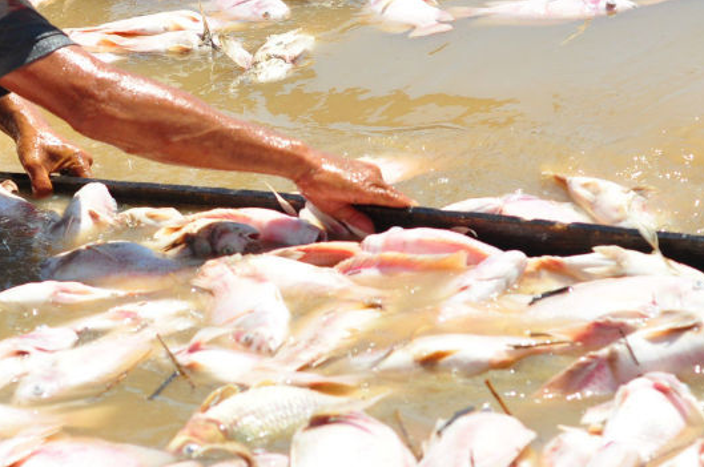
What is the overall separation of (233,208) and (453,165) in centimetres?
60

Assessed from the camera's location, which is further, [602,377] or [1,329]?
[1,329]

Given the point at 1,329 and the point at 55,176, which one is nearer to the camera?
the point at 1,329

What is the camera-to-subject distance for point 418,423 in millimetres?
2397

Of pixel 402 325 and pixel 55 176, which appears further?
pixel 55 176

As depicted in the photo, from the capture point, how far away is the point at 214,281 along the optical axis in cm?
304

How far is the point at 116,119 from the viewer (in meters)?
2.98

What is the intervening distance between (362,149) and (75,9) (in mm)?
1961

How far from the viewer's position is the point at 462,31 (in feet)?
14.9

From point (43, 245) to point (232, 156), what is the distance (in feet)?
2.02

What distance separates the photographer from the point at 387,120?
3.98m

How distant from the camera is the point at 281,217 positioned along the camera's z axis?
10.8ft

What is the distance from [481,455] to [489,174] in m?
1.46

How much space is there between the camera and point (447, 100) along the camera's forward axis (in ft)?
13.3

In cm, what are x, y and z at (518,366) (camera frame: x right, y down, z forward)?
(30, 24, 256)

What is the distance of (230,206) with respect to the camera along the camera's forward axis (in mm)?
3464

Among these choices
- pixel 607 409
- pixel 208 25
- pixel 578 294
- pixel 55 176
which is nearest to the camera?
pixel 607 409

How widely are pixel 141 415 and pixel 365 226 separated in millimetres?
861

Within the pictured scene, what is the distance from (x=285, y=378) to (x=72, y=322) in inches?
25.2

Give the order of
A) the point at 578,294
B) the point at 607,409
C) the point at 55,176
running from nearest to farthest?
the point at 607,409, the point at 578,294, the point at 55,176

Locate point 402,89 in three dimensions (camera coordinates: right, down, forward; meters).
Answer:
(0.15, -0.43, 4.17)

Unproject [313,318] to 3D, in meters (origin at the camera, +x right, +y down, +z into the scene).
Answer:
(-0.08, 0.17, 2.84)

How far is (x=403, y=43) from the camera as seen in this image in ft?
14.8
